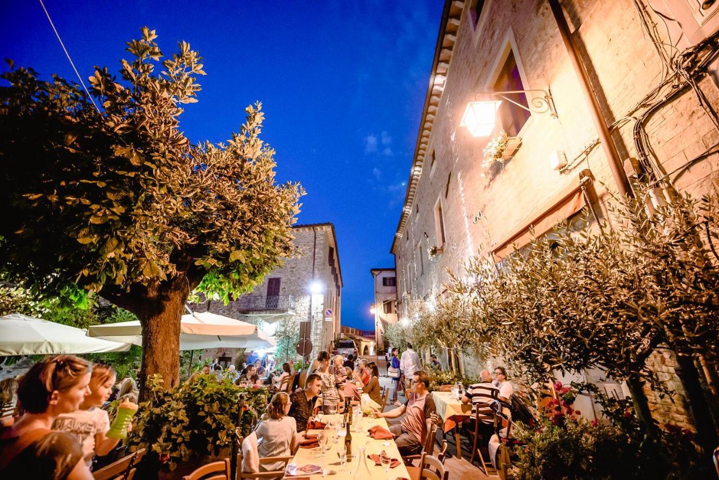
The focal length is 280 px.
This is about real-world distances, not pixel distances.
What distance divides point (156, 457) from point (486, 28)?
1124 cm

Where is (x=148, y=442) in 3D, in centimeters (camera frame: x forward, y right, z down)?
(356, -272, 260)

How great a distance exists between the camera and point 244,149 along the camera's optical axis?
5.08m

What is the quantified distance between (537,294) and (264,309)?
18478 millimetres

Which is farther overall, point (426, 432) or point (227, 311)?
point (227, 311)

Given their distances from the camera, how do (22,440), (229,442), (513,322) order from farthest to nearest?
(229,442) → (513,322) → (22,440)

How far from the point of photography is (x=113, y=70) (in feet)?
11.9

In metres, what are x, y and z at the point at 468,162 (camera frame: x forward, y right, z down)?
(9.12, 3.59, -2.54)

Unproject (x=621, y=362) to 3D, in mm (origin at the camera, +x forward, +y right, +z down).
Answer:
(2455, 2319, 1086)

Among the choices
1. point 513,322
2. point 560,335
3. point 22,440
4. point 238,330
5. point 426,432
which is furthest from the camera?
point 238,330

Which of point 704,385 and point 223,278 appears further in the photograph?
point 223,278

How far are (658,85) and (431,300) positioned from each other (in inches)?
415

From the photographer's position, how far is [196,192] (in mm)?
4242

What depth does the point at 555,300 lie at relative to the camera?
2.68m

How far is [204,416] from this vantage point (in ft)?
12.3

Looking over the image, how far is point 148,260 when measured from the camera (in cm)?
363

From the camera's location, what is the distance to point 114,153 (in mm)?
3113

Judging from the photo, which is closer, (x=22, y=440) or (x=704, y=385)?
(x=22, y=440)

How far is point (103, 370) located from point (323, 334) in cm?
1836

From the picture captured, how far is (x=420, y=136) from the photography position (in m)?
14.6

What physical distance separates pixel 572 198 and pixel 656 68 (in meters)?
1.79

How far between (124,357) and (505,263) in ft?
43.8

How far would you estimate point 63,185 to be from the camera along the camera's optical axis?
10.1ft
